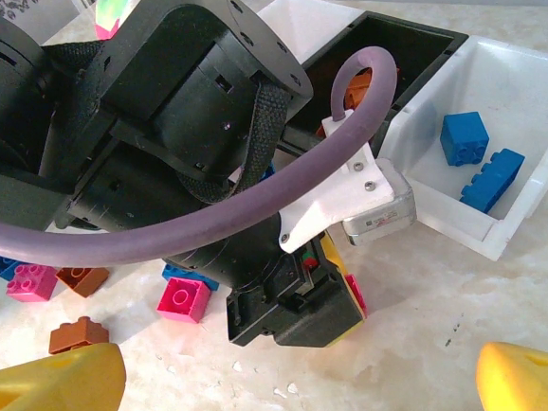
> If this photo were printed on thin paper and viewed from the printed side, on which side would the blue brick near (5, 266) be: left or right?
left
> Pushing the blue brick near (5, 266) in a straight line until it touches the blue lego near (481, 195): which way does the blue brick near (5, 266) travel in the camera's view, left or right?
right
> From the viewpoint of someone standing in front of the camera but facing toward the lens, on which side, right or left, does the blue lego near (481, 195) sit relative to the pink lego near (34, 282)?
left
